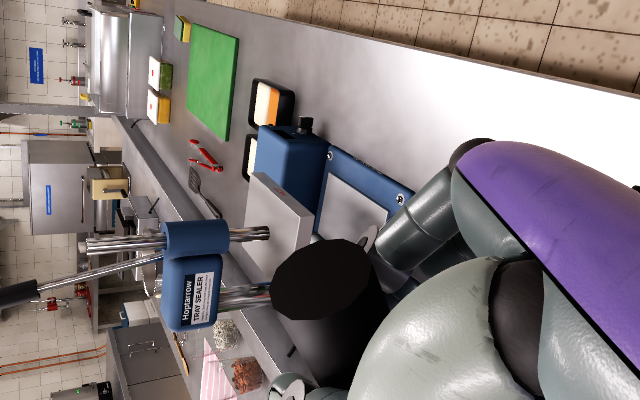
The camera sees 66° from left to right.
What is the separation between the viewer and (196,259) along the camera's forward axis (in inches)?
27.13

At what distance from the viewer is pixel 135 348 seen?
3681mm

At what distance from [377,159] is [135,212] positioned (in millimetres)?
1625

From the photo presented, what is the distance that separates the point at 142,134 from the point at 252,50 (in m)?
1.349

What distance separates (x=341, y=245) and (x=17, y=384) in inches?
188.34

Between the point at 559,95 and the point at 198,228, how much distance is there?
18.88 inches

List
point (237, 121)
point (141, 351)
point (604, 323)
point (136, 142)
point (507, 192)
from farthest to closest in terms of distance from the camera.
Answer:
point (141, 351) → point (136, 142) → point (237, 121) → point (507, 192) → point (604, 323)

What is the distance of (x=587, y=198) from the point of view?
8.2 centimetres

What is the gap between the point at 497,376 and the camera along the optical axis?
76 mm

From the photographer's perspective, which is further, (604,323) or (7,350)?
(7,350)

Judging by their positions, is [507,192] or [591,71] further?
[591,71]

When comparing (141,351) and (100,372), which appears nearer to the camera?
(141,351)

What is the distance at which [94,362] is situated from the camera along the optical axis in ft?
14.240

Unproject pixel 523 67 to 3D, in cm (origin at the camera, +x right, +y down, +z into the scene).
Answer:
(65.7, -42.8, 159.2)

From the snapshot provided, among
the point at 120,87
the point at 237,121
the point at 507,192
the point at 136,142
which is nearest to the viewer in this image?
the point at 507,192

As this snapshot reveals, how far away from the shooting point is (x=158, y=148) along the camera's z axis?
2112 mm

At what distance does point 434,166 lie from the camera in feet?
2.268

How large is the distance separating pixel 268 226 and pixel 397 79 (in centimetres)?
29.9

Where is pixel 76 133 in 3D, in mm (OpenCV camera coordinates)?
(-2254, -616, 4567)

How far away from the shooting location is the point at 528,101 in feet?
1.834

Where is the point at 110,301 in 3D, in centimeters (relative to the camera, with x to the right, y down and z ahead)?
(-220.7, 106.9, 519.7)

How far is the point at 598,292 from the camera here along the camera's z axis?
6.5cm
